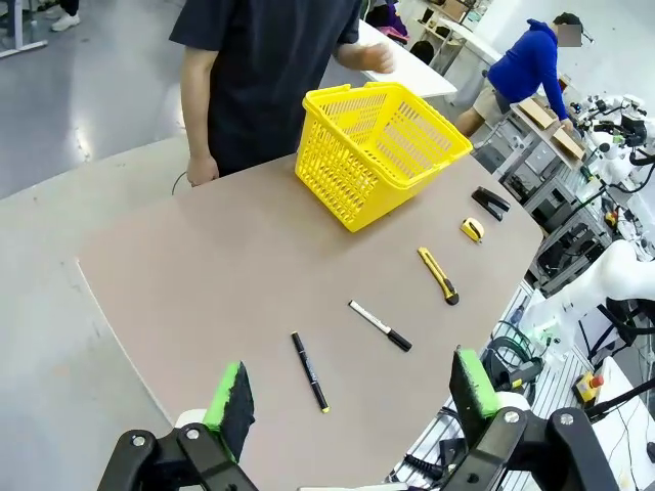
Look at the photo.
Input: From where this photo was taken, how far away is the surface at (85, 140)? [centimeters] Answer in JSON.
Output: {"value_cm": 171.3}
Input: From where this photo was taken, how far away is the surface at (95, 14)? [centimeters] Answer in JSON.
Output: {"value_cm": 247.0}
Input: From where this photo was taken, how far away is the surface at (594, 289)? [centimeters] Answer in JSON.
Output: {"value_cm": 84.8}
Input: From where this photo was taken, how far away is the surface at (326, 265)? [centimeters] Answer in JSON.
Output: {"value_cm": 67.6}
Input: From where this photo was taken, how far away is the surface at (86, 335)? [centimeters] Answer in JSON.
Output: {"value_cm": 118.7}
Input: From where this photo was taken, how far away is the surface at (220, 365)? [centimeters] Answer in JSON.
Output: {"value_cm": 49.7}
